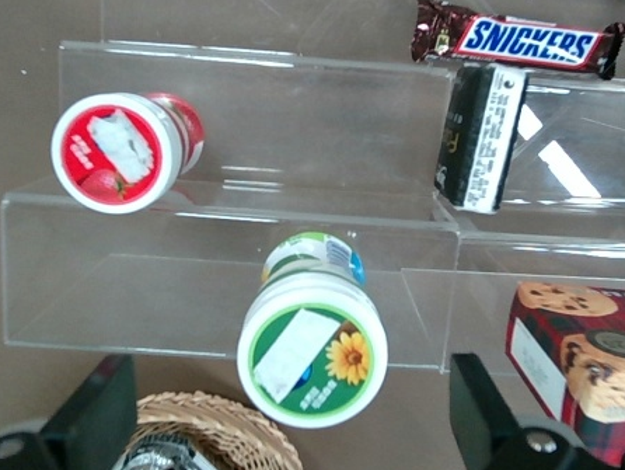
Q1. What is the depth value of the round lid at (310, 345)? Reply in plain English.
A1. Along the camera's viewing axis, the round lid at (310, 345) is 7.6 inches out.

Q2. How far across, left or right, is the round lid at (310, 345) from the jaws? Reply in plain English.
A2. The left/right gap between the gripper fingers and the round lid at (310, 345) measures 0.1 inches to the right.

